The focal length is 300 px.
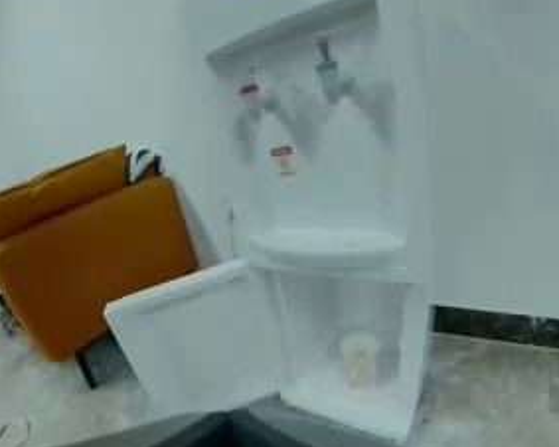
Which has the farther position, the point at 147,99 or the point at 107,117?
the point at 107,117

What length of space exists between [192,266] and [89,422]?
27.49 inches

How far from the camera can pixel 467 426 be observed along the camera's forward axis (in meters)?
0.52

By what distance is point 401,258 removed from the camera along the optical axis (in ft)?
1.24

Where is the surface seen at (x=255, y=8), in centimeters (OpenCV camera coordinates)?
(-2.0, -26.9, 34.1)

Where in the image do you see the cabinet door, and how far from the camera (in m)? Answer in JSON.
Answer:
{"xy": [194, 337], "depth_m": 0.542}

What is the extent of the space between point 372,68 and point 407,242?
8.19 inches

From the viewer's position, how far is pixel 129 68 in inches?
37.76

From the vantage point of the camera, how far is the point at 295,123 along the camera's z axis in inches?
16.48

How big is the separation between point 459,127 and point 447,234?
0.25 metres

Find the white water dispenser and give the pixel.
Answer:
[320, 137]

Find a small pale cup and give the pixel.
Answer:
(358, 353)

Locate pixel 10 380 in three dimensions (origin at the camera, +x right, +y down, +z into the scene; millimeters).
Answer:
(-1069, 615, 794)

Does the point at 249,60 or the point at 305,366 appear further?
the point at 305,366

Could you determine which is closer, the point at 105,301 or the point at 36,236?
the point at 36,236

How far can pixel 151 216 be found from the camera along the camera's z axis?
3.280 ft

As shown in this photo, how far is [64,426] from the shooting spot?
1.999 ft

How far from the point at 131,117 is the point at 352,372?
1135mm

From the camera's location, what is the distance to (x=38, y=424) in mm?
608

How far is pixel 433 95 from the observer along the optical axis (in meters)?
0.61
